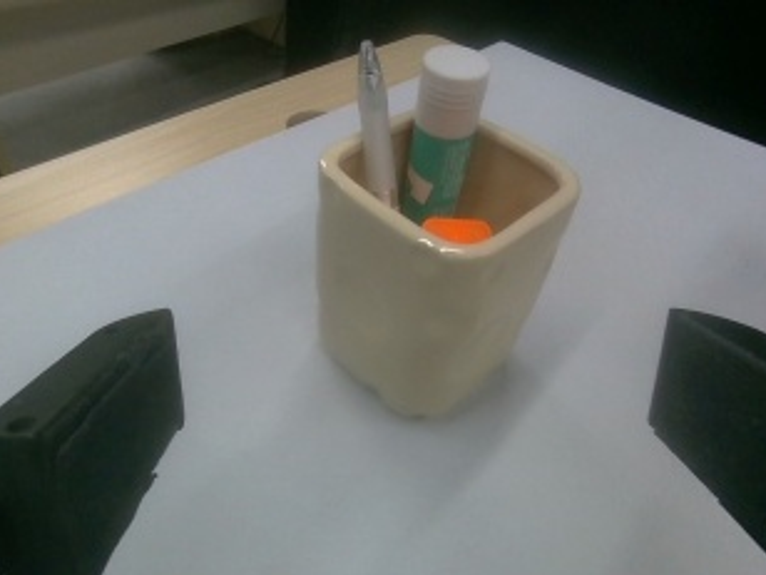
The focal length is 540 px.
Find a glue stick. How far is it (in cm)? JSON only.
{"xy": [453, 80], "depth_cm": 19.3}
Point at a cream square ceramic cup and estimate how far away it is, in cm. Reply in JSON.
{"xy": [429, 299], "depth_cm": 18.6}
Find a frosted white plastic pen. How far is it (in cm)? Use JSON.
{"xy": [381, 172], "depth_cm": 21.8}
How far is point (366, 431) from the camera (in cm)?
24.8
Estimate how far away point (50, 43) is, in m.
1.300
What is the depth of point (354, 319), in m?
0.227
